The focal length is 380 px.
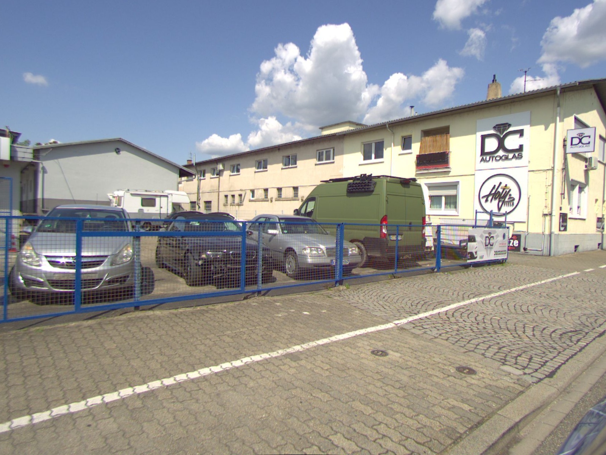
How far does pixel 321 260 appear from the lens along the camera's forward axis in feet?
27.2

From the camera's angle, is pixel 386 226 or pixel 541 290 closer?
pixel 541 290

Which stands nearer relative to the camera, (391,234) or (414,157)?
(391,234)

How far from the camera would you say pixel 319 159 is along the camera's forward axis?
3112cm

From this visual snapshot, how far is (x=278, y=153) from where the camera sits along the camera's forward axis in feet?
106

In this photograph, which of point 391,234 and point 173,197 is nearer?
point 391,234

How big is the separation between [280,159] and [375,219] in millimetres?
22943

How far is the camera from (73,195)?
2936 centimetres

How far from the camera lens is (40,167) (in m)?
27.8

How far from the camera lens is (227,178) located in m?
39.0

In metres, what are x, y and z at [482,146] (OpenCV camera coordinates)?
(9.20, -3.97, 19.30)

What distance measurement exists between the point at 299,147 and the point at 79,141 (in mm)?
17209

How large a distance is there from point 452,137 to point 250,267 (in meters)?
17.6

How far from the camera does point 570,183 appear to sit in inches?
680

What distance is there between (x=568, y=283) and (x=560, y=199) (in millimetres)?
9427

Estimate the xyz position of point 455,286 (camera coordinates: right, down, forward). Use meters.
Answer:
(3.31, 1.22, 8.22)

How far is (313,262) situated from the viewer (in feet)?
23.9

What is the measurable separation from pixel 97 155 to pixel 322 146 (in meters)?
18.3

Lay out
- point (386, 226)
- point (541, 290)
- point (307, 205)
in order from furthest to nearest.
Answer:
point (307, 205) → point (386, 226) → point (541, 290)

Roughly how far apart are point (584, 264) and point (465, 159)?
7.89 metres

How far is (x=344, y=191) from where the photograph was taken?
1134 cm

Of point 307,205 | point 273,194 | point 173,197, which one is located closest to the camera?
point 307,205

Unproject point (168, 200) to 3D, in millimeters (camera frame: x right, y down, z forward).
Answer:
(-9719, -1848, 27083)
